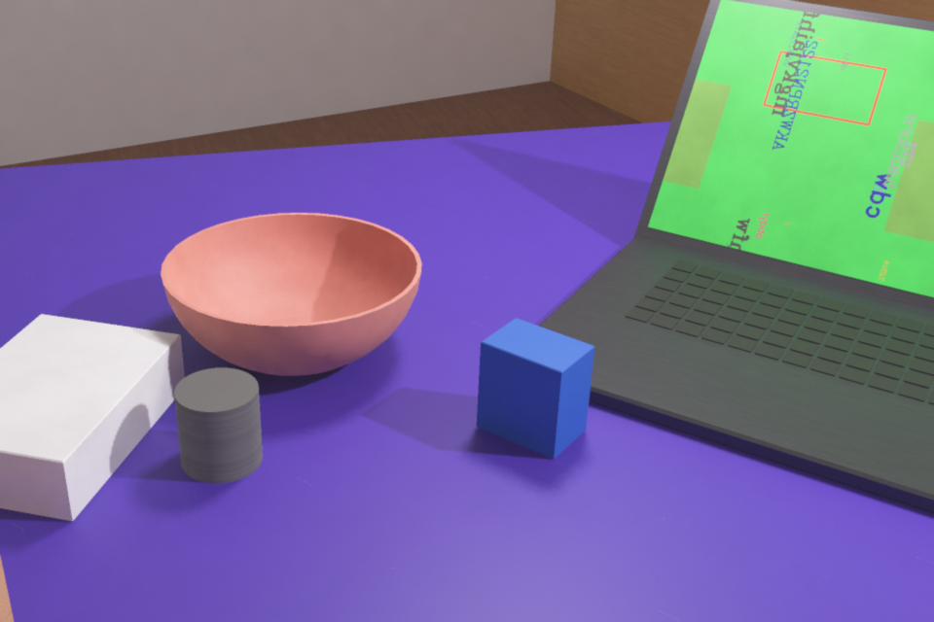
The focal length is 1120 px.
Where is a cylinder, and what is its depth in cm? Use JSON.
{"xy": [219, 425], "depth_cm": 61.7}
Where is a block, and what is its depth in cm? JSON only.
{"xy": [534, 387], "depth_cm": 65.5}
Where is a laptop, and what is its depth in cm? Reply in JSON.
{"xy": [785, 252], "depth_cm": 88.0}
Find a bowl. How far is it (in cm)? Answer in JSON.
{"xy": [292, 290], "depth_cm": 81.6}
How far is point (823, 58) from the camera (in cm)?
89.6
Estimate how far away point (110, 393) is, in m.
0.640
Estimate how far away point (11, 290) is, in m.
0.829
